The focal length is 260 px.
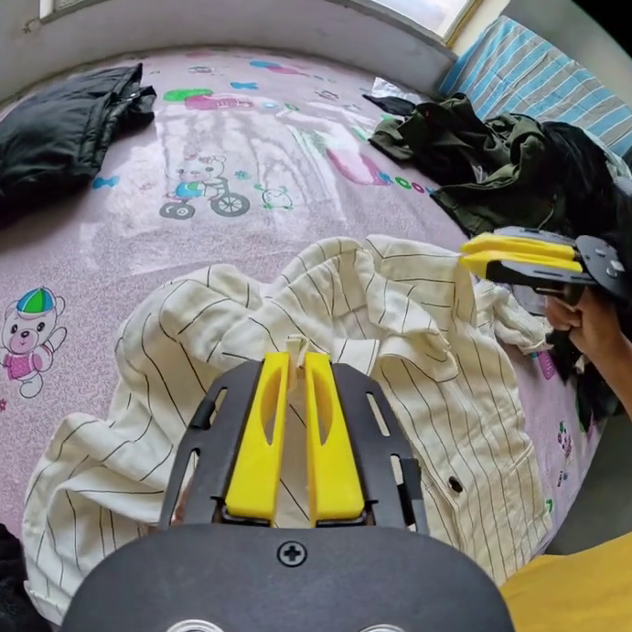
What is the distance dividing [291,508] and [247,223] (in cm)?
30.5

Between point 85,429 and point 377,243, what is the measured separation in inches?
12.84

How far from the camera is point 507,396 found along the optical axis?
0.932 ft

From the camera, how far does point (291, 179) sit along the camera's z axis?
1.187 feet

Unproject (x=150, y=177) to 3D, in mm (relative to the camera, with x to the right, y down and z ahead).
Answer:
(-220, -204, 289)

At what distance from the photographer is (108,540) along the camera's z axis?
4.30 inches

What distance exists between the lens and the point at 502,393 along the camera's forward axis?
285 mm

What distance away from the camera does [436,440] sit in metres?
0.237

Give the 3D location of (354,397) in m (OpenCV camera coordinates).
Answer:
(0.015, 0.030, 0.094)

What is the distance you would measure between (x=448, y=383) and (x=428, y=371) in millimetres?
41

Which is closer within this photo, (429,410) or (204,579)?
(204,579)

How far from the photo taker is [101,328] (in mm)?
190

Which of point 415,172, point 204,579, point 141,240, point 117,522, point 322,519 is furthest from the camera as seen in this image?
point 415,172

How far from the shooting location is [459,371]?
291mm

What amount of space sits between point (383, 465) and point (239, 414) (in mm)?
50

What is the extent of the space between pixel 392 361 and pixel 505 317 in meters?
0.264

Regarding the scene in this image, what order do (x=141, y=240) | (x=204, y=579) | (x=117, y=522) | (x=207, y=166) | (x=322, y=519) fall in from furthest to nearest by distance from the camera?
(x=207, y=166) > (x=141, y=240) > (x=117, y=522) > (x=322, y=519) > (x=204, y=579)

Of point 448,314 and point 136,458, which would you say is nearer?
point 136,458

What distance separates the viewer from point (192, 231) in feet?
0.882

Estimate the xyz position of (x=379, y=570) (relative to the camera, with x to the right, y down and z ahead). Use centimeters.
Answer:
(1.6, 5.3, 3.6)

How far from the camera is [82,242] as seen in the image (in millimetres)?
219

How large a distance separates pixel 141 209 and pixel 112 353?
0.612 ft
